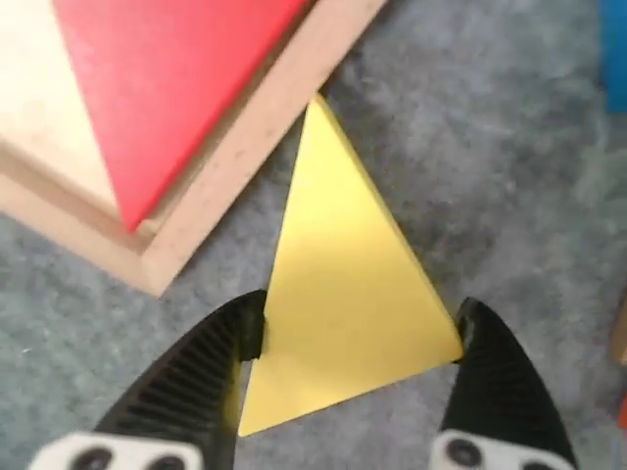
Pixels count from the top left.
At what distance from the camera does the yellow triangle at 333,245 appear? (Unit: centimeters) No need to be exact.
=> 10 centimetres
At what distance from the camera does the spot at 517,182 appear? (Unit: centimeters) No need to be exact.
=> 11 centimetres
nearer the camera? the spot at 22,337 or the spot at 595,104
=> the spot at 595,104
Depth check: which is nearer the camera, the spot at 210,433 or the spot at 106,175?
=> the spot at 210,433
